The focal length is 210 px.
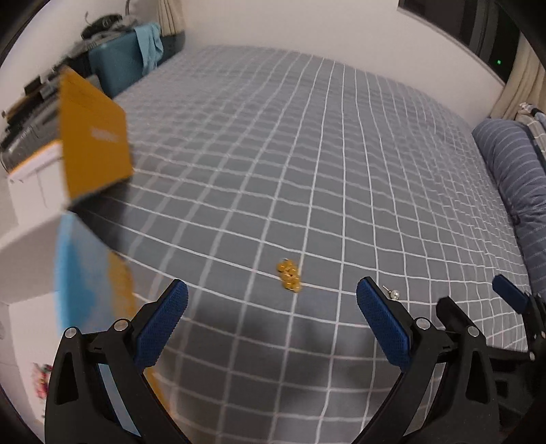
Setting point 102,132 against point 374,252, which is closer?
point 102,132

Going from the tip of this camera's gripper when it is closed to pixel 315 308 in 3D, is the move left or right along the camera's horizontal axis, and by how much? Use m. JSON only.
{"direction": "right", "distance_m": 0.047}

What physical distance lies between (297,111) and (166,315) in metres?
0.513

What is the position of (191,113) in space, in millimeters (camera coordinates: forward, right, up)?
(428, -192, 266)

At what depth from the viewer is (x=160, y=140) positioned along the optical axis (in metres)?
0.356

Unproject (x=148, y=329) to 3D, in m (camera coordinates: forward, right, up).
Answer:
(0.065, -0.049, -0.042)

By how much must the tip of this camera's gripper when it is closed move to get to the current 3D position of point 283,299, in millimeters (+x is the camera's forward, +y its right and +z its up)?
(80, 12, -43)

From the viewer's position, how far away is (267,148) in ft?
1.190

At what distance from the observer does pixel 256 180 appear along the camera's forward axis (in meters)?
0.309

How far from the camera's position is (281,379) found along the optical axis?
16.0 centimetres

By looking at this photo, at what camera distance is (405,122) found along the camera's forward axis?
53.2 centimetres

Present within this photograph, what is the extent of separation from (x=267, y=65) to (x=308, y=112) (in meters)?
0.350

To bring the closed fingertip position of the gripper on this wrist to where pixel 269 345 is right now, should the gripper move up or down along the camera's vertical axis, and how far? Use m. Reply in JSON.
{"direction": "down", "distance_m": 0.082}

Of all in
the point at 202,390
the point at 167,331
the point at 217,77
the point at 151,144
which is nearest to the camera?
the point at 167,331

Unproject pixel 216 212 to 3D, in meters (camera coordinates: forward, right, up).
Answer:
(0.266, -0.072, 0.015)

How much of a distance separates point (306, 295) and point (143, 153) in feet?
1.197

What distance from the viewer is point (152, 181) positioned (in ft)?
0.952

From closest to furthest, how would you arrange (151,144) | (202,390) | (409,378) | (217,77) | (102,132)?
1. (409,378)
2. (202,390)
3. (102,132)
4. (151,144)
5. (217,77)

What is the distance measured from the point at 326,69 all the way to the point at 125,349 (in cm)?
90.6

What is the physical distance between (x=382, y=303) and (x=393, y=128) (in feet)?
1.982

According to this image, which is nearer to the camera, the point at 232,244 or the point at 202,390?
the point at 202,390

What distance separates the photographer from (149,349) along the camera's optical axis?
0.204 ft

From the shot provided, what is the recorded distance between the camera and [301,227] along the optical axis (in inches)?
10.42

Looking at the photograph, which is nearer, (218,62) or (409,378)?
(409,378)

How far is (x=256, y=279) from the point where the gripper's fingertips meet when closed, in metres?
0.094

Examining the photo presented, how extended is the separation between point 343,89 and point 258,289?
2.268 ft

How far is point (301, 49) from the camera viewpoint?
67.6cm
